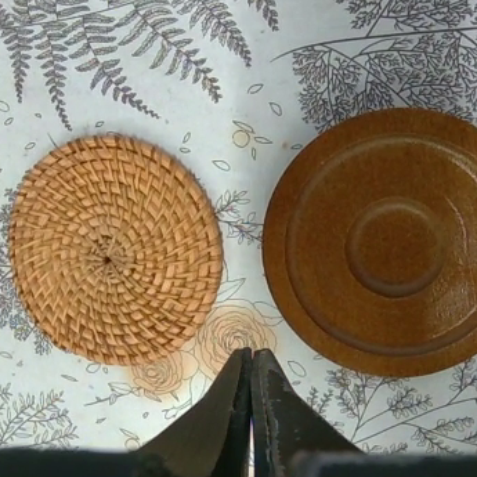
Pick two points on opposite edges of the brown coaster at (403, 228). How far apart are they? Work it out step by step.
Actual span ≈ 10.7 cm
Opposite edges: (400, 109), (400, 375)
Apparent span = 375 - 109 = 266 px
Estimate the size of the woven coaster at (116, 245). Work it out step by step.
Actual span ≈ 10.4 cm
Opposite edges: (116, 137), (116, 362)
Apparent span = 362 - 137 = 225 px
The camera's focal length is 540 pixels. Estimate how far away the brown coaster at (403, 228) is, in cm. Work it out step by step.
Distance from the camera = focal length · actual span / apparent span = 540 · 10.7 / 266 = 21.7 cm
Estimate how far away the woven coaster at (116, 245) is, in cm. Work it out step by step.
Distance from the camera = focal length · actual span / apparent span = 540 · 10.4 / 225 = 25.0 cm
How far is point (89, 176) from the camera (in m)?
0.245
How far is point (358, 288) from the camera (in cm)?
22.6
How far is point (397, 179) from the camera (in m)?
0.214
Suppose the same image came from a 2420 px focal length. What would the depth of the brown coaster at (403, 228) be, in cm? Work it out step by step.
Distance from the camera = focal length · actual span / apparent span = 2420 · 10.7 / 266 = 97.3 cm
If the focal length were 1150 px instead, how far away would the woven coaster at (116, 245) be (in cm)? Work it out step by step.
Distance from the camera = focal length · actual span / apparent span = 1150 · 10.4 / 225 = 53.2 cm
